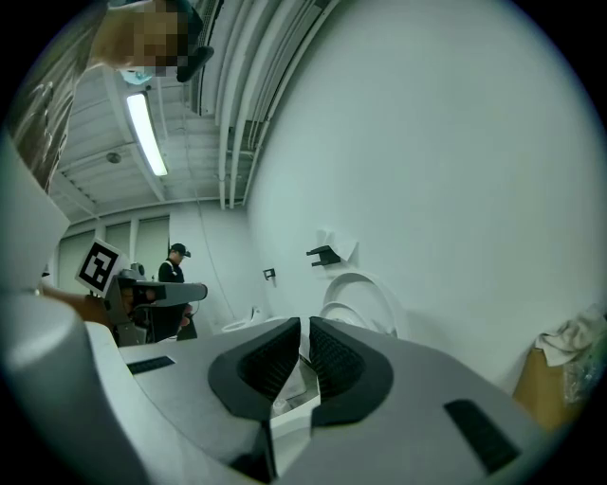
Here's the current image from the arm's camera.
**Question:** Depth reading at the spot at pixel 368,158, in millimetres?
**Answer:** 510

**Question:** Depth to the spot at pixel 264,210, please. I need it in millimetres.
**Answer:** 1781

**Question:** Does the spot at pixel 253,188 appear deeper in the image than the spot at pixel 392,201?
**Answer:** Yes

**Question:** Which is closer to where the photo was taken from, the spot at pixel 180,323 or the spot at pixel 204,261?
**Answer:** spot at pixel 180,323

**Question:** dist the spot at pixel 264,210 to the spot at pixel 392,201, in millimetres?
**Answer:** 1582

**Question:** How distant is the spot at pixel 253,188 from the spot at pixel 371,238, in millimetres?
**Answer:** 2122

**Question:** Find the distance between the spot at pixel 371,238 and the camera. I need it in millimetres.
**Answer:** 556

